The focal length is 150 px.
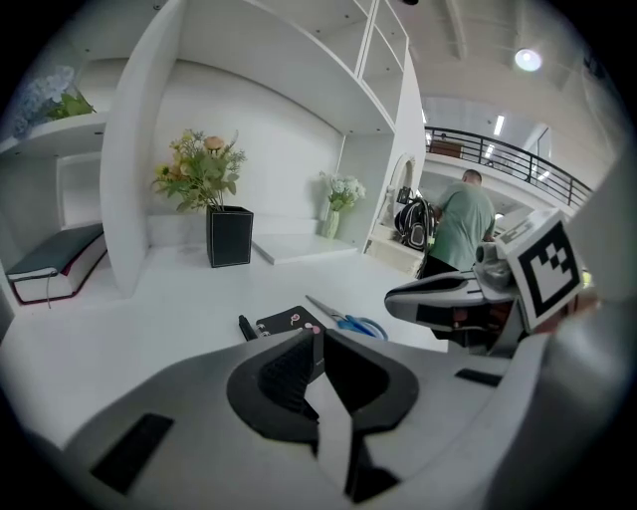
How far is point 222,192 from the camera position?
1.237ft

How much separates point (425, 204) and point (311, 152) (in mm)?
991

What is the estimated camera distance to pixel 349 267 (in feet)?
1.483

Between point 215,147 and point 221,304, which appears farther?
point 215,147

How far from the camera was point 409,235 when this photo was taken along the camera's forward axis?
1.073 metres

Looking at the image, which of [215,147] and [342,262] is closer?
[215,147]

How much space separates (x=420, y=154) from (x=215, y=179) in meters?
2.310

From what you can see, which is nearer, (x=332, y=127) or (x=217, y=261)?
(x=217, y=261)

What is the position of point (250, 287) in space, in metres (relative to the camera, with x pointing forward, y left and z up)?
(0.257, 0.124, -0.059)

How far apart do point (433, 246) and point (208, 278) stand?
53.82 inches

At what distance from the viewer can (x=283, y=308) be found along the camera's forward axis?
23.1 centimetres

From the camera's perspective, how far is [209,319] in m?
0.170

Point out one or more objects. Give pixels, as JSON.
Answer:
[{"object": "ceiling lamp", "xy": [528, 61]}]

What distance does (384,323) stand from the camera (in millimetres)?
243

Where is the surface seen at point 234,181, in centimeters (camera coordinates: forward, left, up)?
(38.9, 25.1, 21.9)

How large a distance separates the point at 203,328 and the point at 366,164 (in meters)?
0.711

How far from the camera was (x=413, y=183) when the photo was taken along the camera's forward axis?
59.43 inches

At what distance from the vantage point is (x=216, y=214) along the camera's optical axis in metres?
0.244
